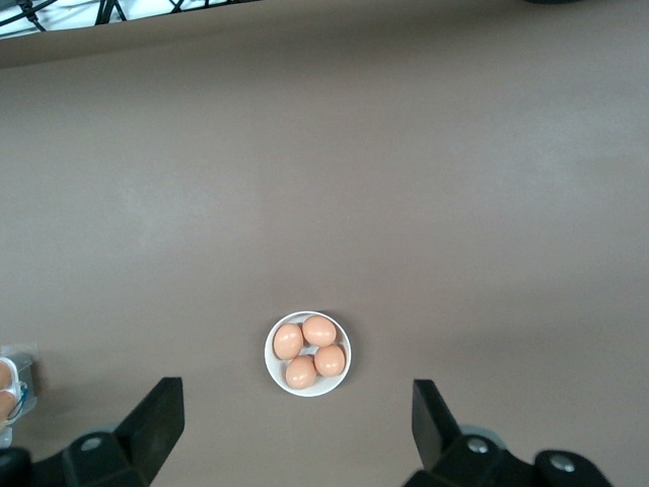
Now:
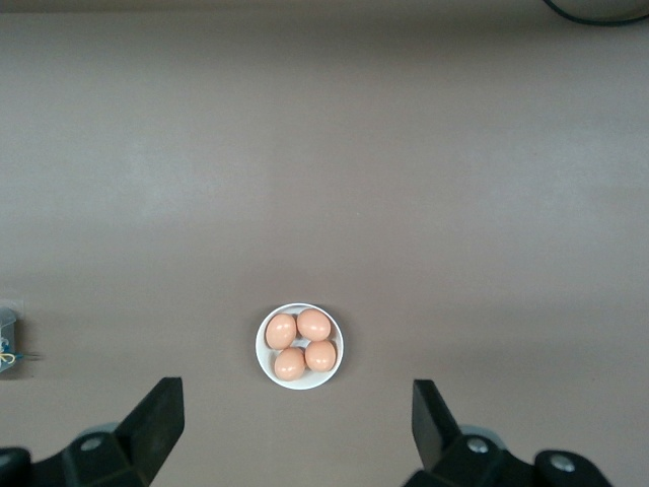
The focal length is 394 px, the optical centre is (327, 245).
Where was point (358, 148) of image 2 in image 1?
[340, 153]
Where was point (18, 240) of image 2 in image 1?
[25, 285]
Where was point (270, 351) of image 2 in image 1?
[280, 362]
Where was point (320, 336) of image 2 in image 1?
[327, 341]
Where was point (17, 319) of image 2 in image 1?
[33, 361]
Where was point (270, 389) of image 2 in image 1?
[284, 399]
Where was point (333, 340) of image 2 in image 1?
[340, 344]
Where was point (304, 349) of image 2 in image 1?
[313, 356]
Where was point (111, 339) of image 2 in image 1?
[125, 370]
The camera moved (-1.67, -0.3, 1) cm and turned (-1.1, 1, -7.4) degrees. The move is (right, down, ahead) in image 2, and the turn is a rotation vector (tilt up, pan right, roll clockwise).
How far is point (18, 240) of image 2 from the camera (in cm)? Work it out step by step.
Same point in image 1: (25, 285)
Lens distortion: small
Corrected for the turn = (25, 285) rotated by (1.1, -1, 7.4) degrees = (12, 238)
Disparity in x = 12 − 18 = -6 px, too small to triangulate
Depth by eye ≈ 58.1 cm
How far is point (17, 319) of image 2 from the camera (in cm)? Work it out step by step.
Same point in image 1: (33, 361)
Lens distortion: small
Corrected for the turn = (33, 361) rotated by (1.1, -1, 7.4) degrees = (11, 315)
Disparity in x = 11 − 17 = -6 px, too small to triangulate
Depth by eye ≈ 58.7 cm
